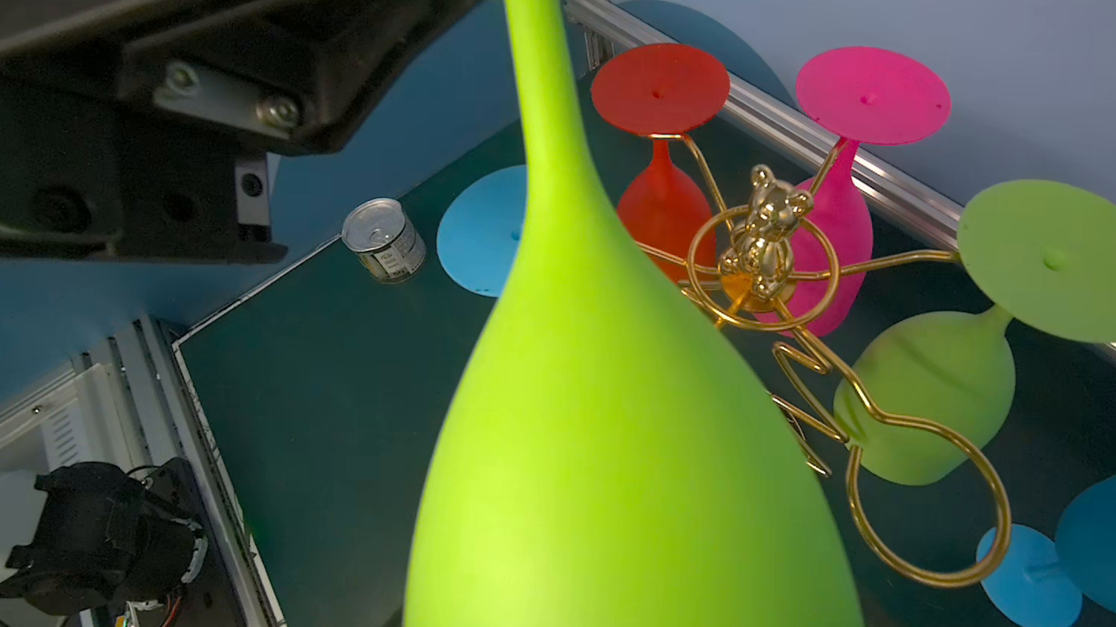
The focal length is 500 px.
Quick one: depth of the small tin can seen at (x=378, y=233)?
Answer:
approx. 23.0in
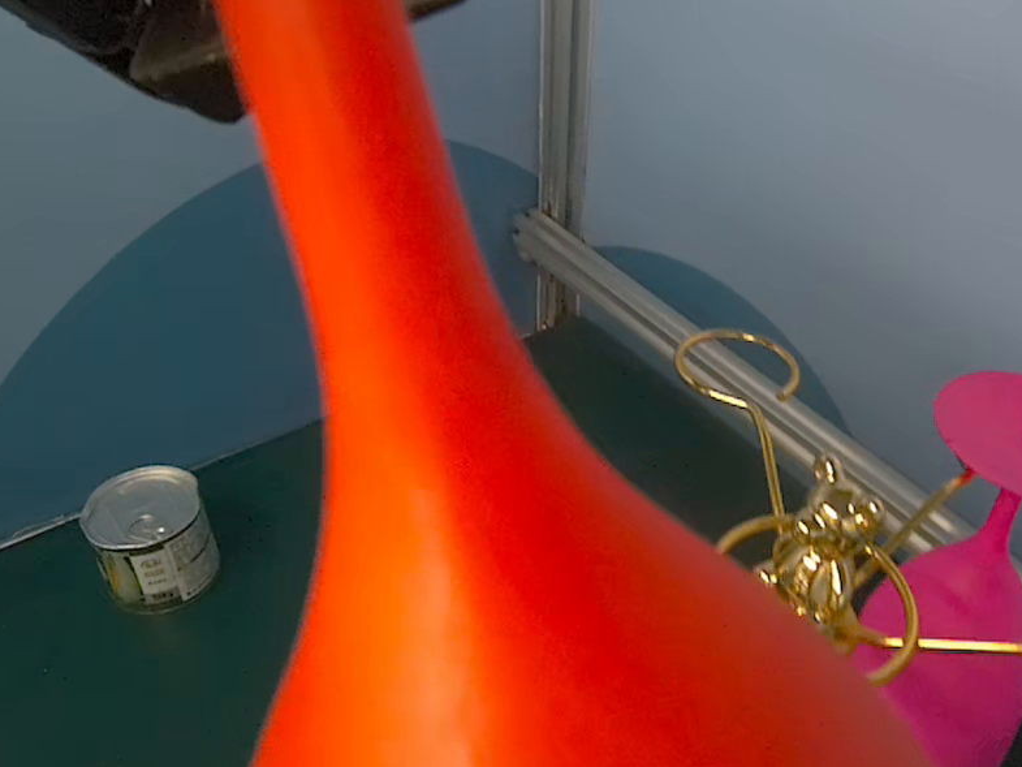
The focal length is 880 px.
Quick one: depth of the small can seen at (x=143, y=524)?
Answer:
approx. 23.2in
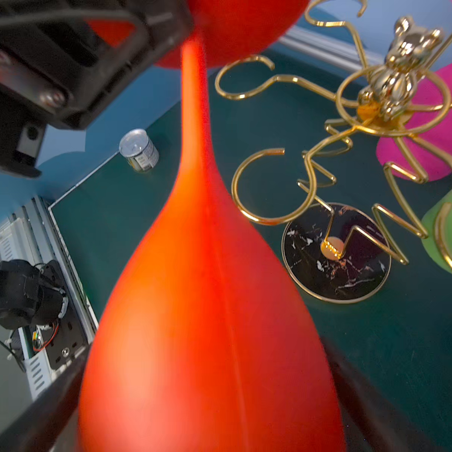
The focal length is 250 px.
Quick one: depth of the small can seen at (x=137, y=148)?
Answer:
approx. 22.8in
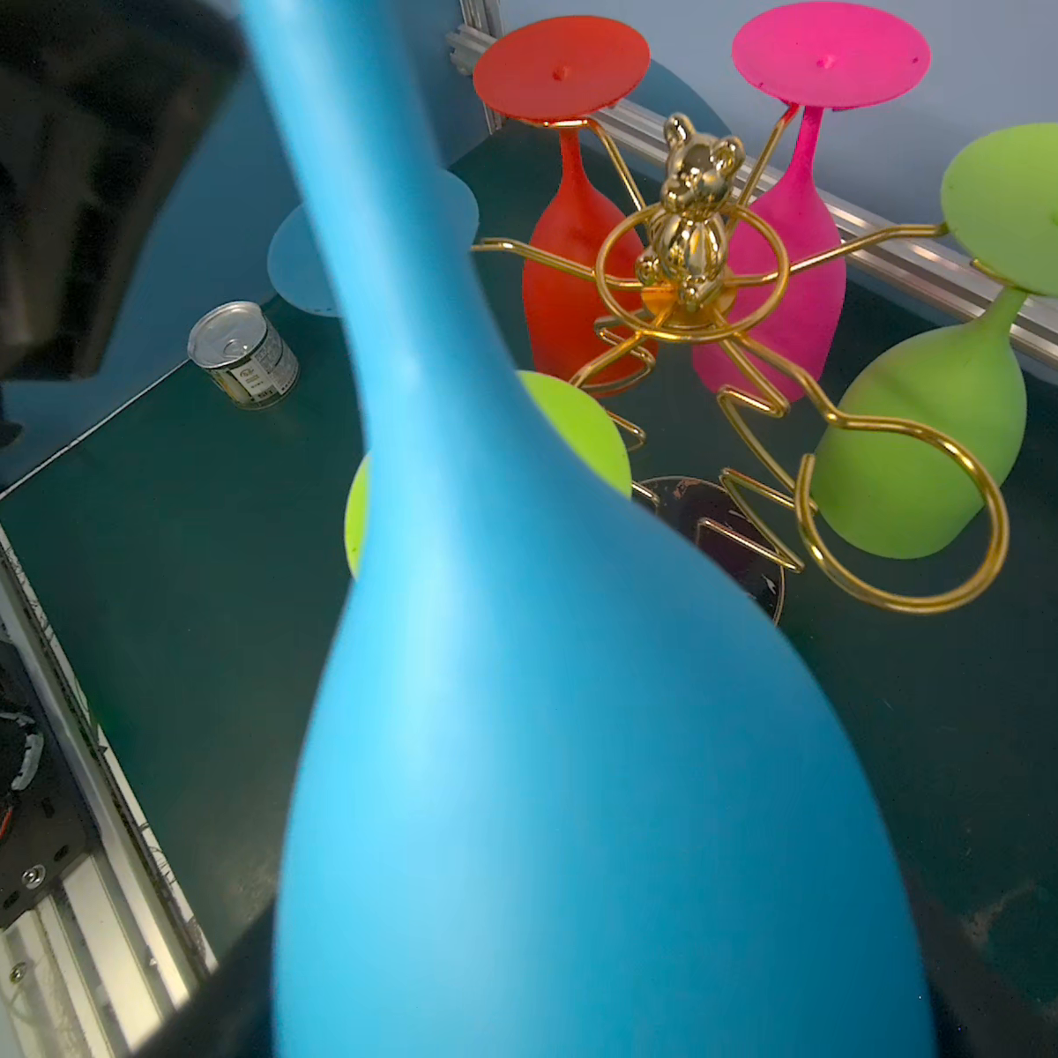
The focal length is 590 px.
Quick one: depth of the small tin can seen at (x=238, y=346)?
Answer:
approx. 21.7in
